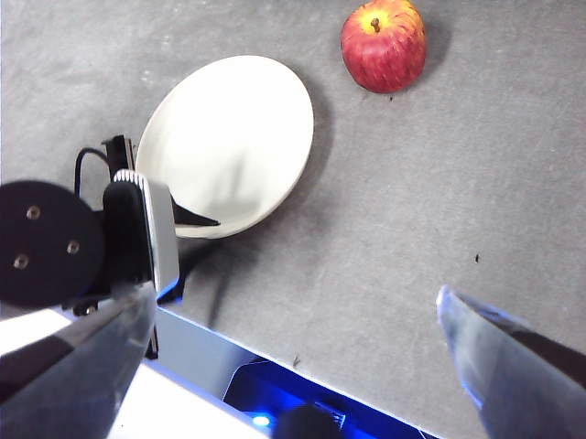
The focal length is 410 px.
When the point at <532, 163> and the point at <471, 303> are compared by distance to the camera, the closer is the point at <471, 303>.
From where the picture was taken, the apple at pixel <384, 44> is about 12.9in away.
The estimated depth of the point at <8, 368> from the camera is 3.1in.
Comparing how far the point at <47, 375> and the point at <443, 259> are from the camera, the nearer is the point at <47, 375>.
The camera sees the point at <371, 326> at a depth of 12.7in.
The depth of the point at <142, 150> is 17.5in.
